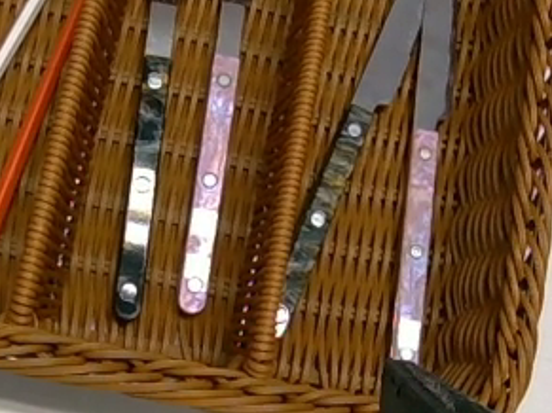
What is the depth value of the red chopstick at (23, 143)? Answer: 12.3 inches
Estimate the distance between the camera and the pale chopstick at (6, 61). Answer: 12.7 inches
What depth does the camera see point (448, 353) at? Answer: 12.7 inches
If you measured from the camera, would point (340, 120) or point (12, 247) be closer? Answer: point (12, 247)
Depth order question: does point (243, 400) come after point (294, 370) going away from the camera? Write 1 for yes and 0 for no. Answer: 0
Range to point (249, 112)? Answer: 13.7 inches
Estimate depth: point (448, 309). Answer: 13.2 inches
